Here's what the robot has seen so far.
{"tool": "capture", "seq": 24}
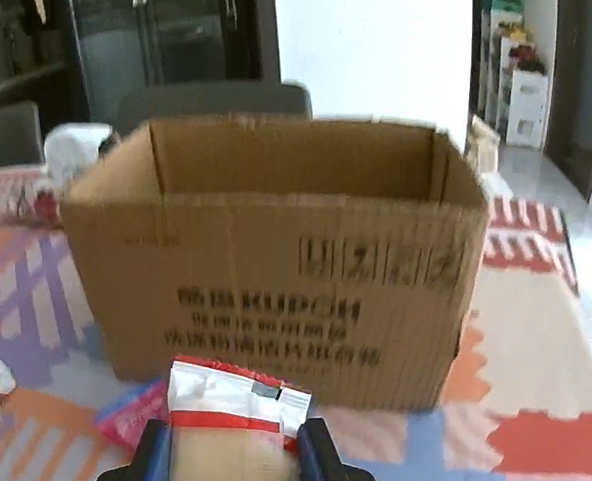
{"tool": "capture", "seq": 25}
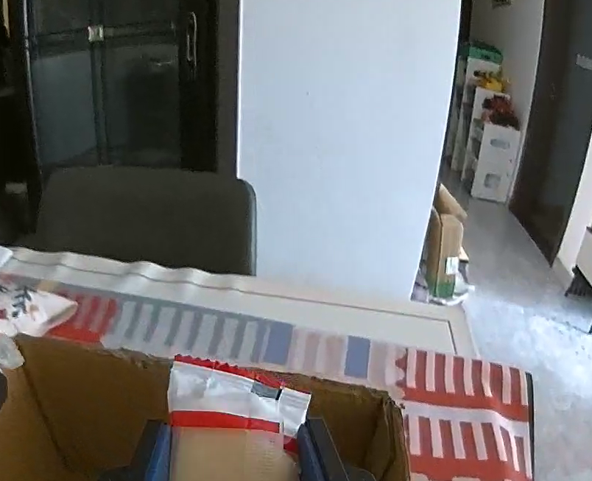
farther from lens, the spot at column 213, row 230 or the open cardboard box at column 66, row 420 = the spot at column 213, row 230
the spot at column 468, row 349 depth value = 51.4cm
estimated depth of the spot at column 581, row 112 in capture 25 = 231.8cm
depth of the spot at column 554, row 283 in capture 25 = 228.7cm
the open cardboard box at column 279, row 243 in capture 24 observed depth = 22.2cm
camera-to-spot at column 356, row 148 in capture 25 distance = 128.9cm
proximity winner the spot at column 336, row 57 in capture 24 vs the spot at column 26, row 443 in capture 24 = the spot at column 26, row 443 in capture 24
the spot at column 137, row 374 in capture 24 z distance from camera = 29.5cm
